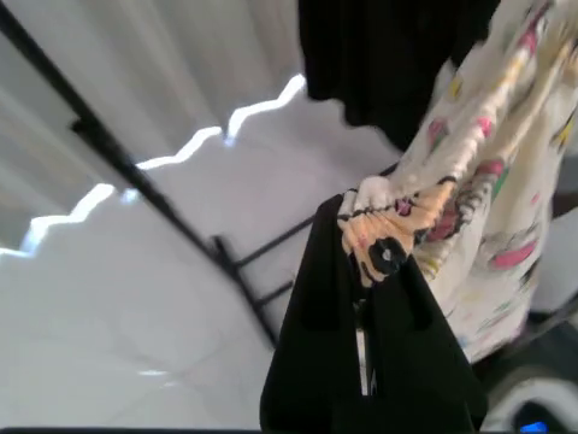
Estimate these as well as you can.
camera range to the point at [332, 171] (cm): 131.7
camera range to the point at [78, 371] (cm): 115.8
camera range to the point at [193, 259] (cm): 125.0
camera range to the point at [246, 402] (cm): 104.4
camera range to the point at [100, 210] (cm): 138.7
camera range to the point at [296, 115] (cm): 144.2
